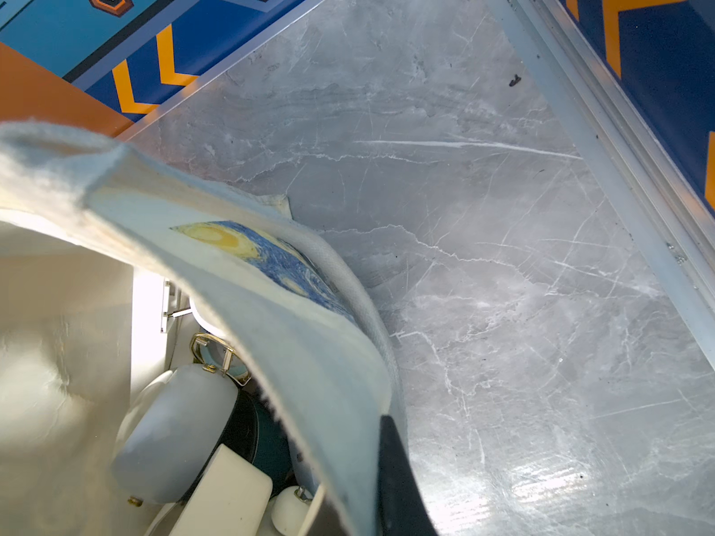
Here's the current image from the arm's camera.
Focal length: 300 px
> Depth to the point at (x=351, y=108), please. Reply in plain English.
The z-distance from the camera to the point at (x=351, y=108) is 36.2 cm.
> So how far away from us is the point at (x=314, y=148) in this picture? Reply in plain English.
The point at (x=314, y=148) has a depth from the camera of 37.2 cm.
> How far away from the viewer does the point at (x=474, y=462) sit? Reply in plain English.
The point at (x=474, y=462) appears at a camera distance of 26.9 cm.
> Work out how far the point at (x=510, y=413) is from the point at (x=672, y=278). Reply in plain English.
The segment joining the point at (x=510, y=413) and the point at (x=672, y=278) has a length of 17.6 cm.
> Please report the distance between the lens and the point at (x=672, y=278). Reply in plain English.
The point at (x=672, y=278) appears at a camera distance of 24.2 cm.
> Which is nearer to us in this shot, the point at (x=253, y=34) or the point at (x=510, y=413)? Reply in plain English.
Between the point at (x=253, y=34) and the point at (x=510, y=413), the lens is nearest to the point at (x=510, y=413).
